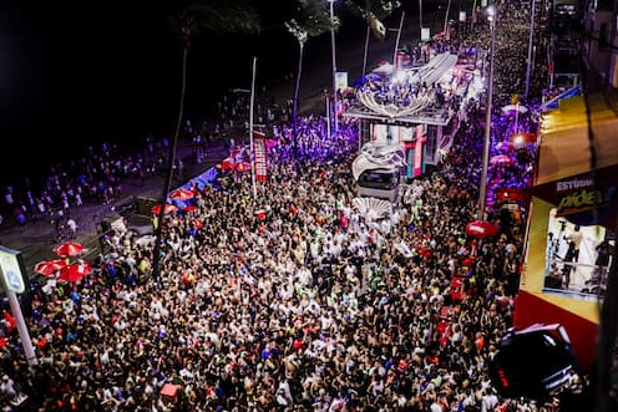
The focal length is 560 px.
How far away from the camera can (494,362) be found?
20.5 ft

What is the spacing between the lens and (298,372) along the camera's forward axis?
40.5ft

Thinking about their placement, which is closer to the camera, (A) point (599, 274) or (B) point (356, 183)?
(A) point (599, 274)

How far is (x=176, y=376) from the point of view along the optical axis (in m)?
12.5

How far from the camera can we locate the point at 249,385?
11.8 metres

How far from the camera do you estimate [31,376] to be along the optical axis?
43.4ft

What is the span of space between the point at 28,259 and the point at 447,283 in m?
16.3

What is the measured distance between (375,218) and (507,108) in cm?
1123

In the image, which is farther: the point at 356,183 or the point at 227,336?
the point at 356,183

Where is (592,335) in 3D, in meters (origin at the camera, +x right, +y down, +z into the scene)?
(5.57, 2.54, 10.96)

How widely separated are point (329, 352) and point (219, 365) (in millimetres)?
2492

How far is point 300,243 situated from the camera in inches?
705

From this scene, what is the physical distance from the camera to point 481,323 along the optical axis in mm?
13094

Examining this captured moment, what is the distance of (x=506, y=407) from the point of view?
10.5m

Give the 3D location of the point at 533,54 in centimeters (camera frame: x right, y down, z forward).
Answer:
(1841, -1244, 4522)

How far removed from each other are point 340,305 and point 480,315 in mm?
3568

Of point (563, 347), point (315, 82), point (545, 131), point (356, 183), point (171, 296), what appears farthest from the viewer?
point (315, 82)

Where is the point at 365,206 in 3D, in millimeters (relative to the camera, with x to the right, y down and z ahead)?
(2144, -3, 21139)

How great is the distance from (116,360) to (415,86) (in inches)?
700

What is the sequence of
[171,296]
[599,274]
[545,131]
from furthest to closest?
[171,296] > [545,131] > [599,274]

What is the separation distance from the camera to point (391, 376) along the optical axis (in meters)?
11.7

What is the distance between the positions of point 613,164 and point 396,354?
19.5ft

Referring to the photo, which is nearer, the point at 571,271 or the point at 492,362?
the point at 492,362
